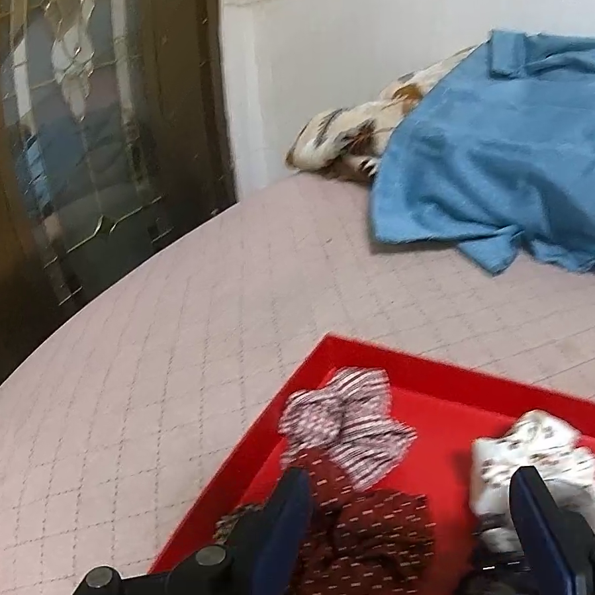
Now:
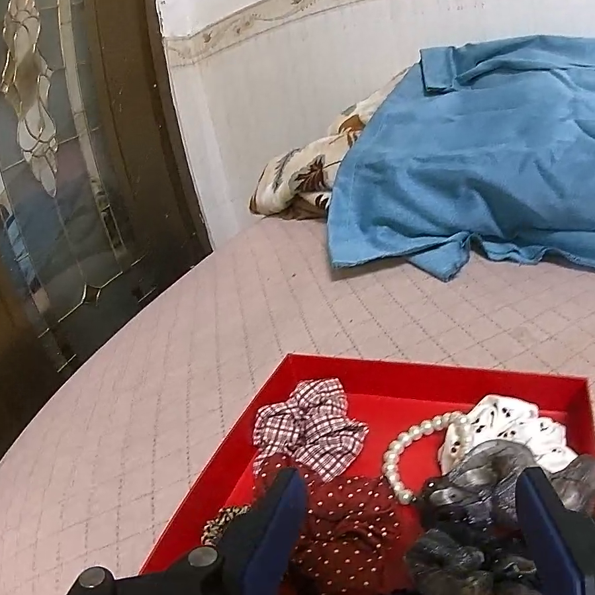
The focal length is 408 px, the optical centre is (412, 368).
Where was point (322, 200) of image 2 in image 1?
[367, 166]
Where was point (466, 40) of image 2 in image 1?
[538, 30]
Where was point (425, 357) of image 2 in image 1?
[470, 357]
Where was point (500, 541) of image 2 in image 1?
hidden
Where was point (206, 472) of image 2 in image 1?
[228, 463]
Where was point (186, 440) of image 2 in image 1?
[199, 412]
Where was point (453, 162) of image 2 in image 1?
[515, 152]
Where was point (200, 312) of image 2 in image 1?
[223, 265]
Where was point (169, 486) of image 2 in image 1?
[177, 464]
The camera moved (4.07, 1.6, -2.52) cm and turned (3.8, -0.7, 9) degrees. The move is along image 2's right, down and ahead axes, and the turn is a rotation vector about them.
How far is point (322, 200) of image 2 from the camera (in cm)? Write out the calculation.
In image 1: (367, 166)
Lens distortion: too large to triangulate
Estimated depth ≈ 62.0 cm
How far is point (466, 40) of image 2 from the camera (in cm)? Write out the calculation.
In image 1: (538, 30)
Lens distortion: too large to triangulate
Estimated depth ≈ 63.5 cm
